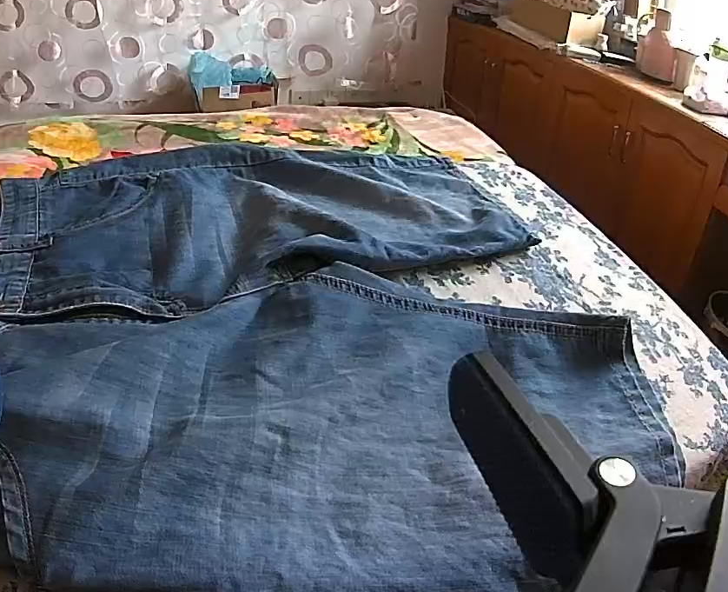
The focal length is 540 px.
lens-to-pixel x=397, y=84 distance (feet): 7.5
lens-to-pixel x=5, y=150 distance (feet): 3.3
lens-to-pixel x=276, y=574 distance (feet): 0.8
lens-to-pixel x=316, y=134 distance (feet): 4.6
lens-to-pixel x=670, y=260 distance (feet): 4.7
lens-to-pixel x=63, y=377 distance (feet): 0.9
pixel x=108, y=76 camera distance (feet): 6.0
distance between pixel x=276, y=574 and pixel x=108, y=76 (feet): 6.9
